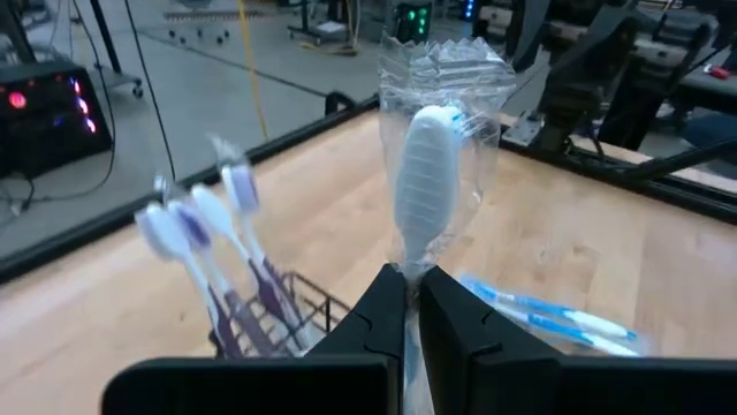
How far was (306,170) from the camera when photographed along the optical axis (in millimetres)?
590

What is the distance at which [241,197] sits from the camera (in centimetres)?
22.5

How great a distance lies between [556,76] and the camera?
293mm

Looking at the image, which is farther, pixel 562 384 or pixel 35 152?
pixel 35 152

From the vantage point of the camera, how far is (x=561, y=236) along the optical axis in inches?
19.61

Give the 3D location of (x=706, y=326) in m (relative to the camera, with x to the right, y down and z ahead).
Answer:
(0.355, 0.122, 0.391)

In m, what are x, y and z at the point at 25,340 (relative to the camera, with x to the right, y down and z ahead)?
(-0.303, 0.114, 0.324)

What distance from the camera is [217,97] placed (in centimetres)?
311.4

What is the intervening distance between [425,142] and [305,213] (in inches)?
16.51

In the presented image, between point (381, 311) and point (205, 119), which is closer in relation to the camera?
point (381, 311)

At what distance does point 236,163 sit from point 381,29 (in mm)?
5227

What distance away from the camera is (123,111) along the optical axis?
2776 millimetres

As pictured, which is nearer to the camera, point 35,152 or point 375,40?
point 35,152

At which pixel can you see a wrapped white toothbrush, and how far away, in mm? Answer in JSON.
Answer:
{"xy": [428, 183], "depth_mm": 94}

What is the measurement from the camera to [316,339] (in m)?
0.274

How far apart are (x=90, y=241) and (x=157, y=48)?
459.7 centimetres

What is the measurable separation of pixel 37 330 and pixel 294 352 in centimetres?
26.0

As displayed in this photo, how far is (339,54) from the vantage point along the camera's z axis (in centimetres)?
435.1
